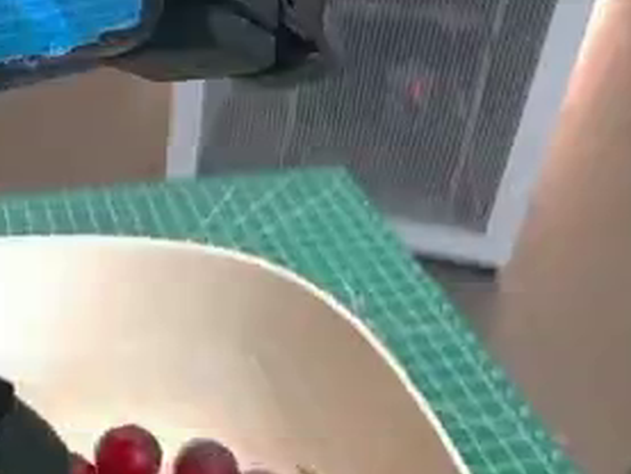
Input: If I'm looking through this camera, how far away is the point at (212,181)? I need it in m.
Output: approximately 0.48 m
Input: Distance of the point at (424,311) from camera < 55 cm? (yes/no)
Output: yes
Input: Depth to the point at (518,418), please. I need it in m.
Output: approximately 0.36 m
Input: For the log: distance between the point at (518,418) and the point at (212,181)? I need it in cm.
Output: approximately 20 cm
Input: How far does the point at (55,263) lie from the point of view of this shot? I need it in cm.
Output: approximately 31 cm
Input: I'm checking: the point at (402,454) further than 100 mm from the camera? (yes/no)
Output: yes
